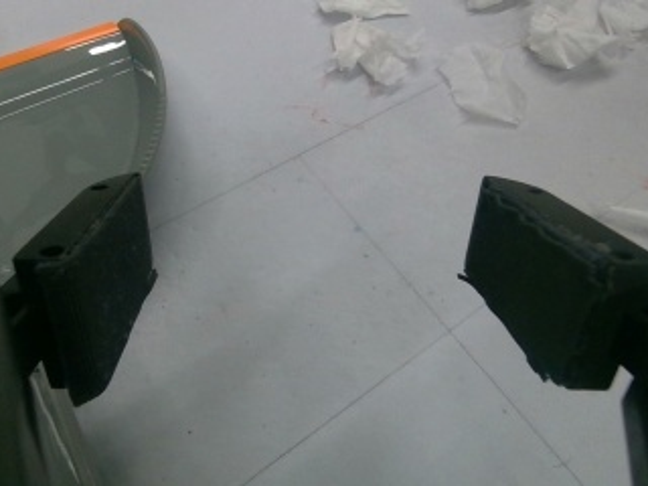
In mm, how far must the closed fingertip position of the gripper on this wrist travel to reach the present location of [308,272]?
57

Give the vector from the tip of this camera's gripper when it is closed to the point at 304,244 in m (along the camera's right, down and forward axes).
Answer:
(-0.002, 0.005, 0.060)

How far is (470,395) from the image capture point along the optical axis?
147 mm

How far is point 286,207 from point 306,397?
0.073 m

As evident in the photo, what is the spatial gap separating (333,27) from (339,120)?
6.5 cm

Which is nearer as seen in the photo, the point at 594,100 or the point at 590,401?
the point at 590,401

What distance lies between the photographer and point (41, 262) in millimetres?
67

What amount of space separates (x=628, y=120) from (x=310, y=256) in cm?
16.6

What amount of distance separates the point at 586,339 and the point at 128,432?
0.404 feet

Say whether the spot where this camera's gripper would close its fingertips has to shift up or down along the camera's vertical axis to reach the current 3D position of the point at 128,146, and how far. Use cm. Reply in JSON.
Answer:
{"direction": "up", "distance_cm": 3.6}

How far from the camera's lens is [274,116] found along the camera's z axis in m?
0.197

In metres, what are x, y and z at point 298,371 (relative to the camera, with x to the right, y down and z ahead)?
(-0.009, 0.042, 0.144)

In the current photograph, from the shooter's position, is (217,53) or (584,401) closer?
(584,401)

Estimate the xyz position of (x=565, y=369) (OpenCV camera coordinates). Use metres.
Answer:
(0.043, 0.023, 0.082)

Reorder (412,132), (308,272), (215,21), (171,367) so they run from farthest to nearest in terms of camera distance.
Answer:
1. (215,21)
2. (412,132)
3. (308,272)
4. (171,367)

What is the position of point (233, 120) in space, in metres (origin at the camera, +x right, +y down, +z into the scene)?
(-0.041, -0.055, 0.194)

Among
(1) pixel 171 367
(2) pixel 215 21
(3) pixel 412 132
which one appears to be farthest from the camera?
(2) pixel 215 21

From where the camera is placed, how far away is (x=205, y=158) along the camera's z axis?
18.2 cm

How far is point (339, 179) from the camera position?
7.24 inches

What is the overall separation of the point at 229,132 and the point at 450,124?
0.327ft

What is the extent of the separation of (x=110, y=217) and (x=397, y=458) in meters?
0.109

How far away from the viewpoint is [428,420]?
14.2 cm

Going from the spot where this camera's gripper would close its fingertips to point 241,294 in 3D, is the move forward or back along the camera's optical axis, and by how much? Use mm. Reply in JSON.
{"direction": "forward", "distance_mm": 47}

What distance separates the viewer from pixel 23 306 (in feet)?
0.229

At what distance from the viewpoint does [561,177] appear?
19.6 cm

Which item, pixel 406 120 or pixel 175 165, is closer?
pixel 175 165

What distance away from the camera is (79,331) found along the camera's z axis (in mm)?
71
